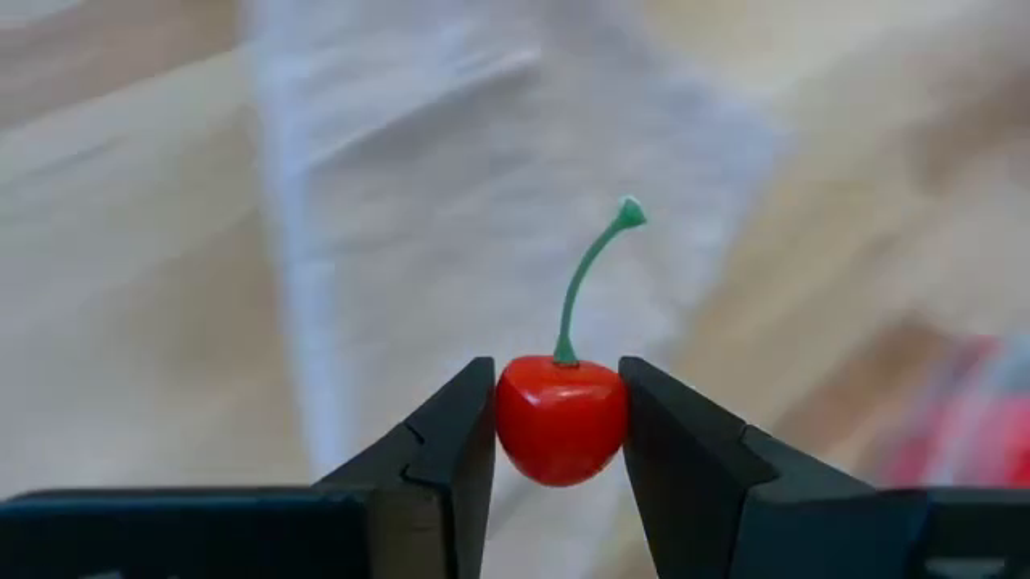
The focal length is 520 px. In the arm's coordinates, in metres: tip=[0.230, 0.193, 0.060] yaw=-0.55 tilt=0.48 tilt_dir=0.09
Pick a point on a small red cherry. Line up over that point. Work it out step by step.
Small red cherry: pixel (559, 422)
Spot straight below the gripper: (470, 341)
Error right in the image ≈ -0.010 m, after correcting for the viewing angle (in raw pixels, the point is right of the landing spot)
Error up in the image ≈ 0.000 m
Image right, in the arm's axes = (cos(yaw), sin(yaw)) = (cos(-0.55), sin(-0.55)) = (0.853, -0.523)
Image up, in the arm's axes = (-sin(yaw), cos(yaw)) = (0.523, 0.853)
Move = error right · image right + error up · image up = -0.010 · (0.853, -0.523) + 0.000 · (0.523, 0.853) = (-0.009, 0.005) m
Target = tip + move = (0.230, 0.193) + (-0.009, 0.005) = (0.221, 0.198) m
Length of the move = √((-0.009)² + 0.005²) = 0.010 m
Lined up before the move (within 0.02 m)? 0.010 < 0.02, so yes
